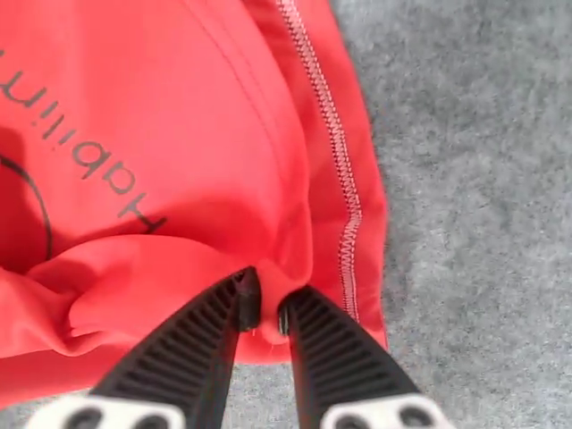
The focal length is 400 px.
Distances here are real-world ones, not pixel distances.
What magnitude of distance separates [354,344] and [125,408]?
0.167 ft

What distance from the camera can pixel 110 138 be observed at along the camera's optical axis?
16.2cm

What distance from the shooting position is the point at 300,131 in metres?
0.15

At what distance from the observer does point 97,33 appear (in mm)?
150

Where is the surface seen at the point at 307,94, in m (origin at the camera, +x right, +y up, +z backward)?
(0.005, 0.047, -0.156)

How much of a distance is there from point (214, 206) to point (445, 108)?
0.10m

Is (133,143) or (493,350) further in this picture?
(493,350)

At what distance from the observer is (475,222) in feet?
0.60

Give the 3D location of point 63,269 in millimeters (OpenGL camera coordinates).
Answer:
(-95, -23, -167)

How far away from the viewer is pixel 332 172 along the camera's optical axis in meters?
0.16

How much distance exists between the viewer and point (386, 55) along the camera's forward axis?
6.26 inches

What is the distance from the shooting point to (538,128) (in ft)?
0.55

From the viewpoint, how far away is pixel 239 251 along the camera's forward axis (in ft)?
0.57

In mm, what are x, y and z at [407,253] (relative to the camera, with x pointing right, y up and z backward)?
(53, -18, -189)

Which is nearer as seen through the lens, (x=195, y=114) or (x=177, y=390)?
(x=177, y=390)

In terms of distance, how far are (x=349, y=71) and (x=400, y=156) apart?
42 millimetres

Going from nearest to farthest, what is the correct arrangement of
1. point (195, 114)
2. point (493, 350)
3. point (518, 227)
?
point (195, 114)
point (518, 227)
point (493, 350)

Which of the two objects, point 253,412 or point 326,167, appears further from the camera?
point 253,412

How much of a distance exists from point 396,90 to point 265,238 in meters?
0.08

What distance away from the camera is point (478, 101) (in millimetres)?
164

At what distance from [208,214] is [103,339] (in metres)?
0.07

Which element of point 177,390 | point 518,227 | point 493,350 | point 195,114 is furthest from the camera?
point 493,350

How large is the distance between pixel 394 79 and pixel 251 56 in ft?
0.19
